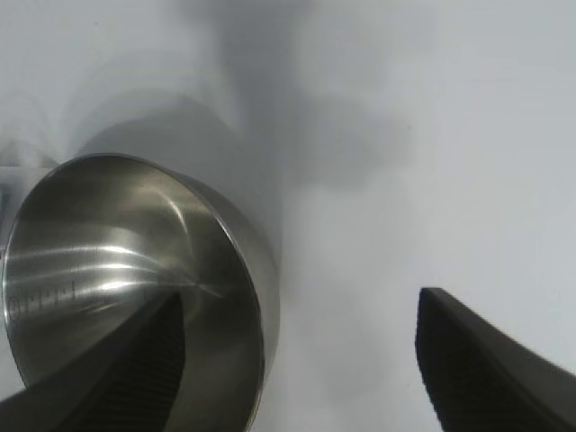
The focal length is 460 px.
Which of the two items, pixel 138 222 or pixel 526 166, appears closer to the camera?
pixel 526 166

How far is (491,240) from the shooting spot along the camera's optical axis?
26.3 cm

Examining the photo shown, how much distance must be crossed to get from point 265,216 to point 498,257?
14.3 cm

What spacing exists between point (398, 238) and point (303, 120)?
3.77 inches

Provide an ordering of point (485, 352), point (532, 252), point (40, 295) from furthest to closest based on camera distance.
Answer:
point (40, 295) → point (532, 252) → point (485, 352)

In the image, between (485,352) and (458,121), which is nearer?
(485,352)

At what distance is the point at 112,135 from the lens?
34.3 centimetres

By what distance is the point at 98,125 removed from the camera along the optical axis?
34.7 centimetres

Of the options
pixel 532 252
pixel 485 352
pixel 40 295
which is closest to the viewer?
pixel 485 352

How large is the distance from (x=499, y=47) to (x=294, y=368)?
0.229m

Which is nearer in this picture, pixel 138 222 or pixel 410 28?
pixel 410 28

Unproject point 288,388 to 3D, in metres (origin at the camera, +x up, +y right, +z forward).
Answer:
(-0.119, -0.001, 0.303)

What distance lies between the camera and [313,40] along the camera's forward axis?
294 mm

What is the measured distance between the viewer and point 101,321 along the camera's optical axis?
322mm

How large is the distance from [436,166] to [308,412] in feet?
0.573

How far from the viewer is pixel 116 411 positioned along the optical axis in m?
0.080

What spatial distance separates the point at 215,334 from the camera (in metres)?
0.317

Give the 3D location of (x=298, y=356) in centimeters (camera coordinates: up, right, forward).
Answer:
(-9.8, 0.5, 30.1)

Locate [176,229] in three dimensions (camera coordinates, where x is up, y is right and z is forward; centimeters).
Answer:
(-1.6, -8.0, 32.6)

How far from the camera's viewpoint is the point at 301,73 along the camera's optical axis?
297 mm

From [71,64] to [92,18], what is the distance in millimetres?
38

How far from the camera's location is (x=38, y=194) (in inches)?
10.36

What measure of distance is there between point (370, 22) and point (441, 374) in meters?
0.233
